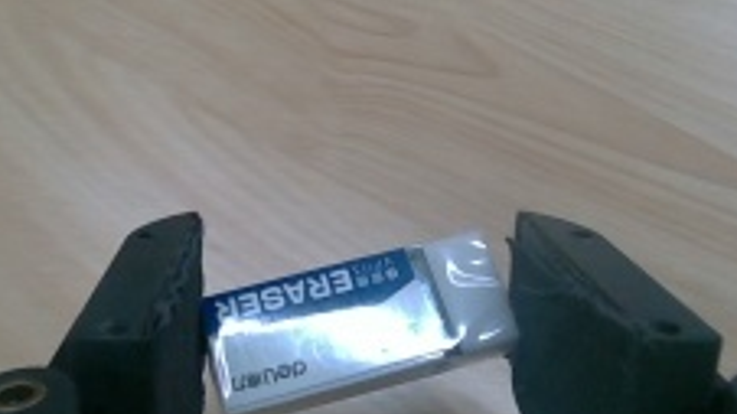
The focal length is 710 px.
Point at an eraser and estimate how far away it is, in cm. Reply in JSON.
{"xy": [350, 327], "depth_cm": 8.9}
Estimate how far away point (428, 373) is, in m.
0.09
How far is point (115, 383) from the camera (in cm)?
7.2
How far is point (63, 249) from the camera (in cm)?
17.1
